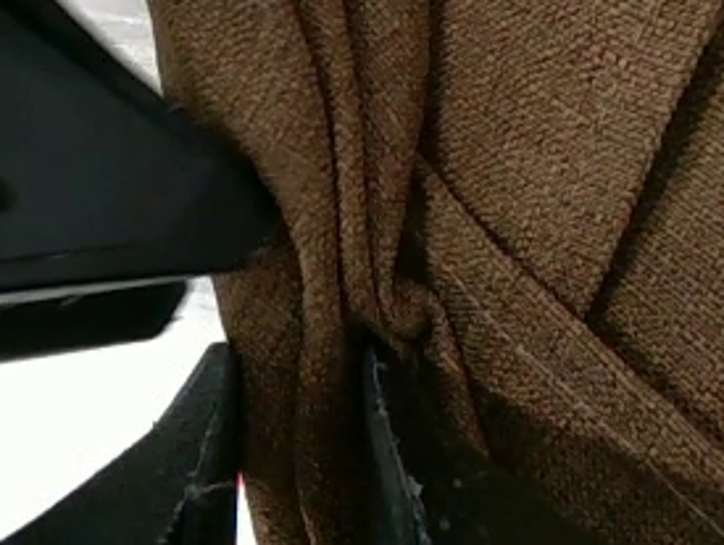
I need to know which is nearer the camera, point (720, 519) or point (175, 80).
Point (720, 519), by the look of it.
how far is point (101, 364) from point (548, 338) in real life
Close to 4.5in.
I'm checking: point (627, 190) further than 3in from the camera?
yes
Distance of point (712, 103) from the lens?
That's 4.5in.
